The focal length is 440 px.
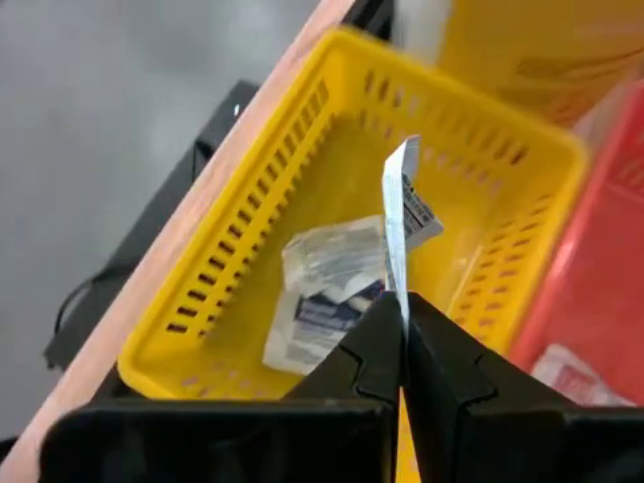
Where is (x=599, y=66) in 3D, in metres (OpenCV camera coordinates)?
(0.096, -0.061, 0.142)

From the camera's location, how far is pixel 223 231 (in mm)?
163

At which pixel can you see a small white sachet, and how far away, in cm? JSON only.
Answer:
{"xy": [397, 201], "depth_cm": 9.6}

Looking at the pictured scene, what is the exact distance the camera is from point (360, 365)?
0.225 feet

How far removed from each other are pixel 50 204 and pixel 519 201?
95.0cm

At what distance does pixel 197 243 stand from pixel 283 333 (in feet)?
0.197

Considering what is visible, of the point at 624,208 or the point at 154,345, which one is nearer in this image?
the point at 154,345

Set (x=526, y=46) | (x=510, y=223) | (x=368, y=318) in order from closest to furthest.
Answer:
(x=368, y=318), (x=526, y=46), (x=510, y=223)

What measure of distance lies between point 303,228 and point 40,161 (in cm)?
92.6

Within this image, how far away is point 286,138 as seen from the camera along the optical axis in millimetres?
179

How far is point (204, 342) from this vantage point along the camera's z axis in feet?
0.607

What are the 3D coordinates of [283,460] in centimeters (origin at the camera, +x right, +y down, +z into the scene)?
(-0.3, 1.8, 3.5)

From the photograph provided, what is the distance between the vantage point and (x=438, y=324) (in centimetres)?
8.5

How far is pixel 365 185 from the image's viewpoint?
0.207 meters

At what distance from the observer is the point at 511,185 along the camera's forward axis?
0.617 ft

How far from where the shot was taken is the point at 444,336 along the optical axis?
7.9 centimetres

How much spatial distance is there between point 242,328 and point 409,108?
0.121m

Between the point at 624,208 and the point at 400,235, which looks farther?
the point at 624,208
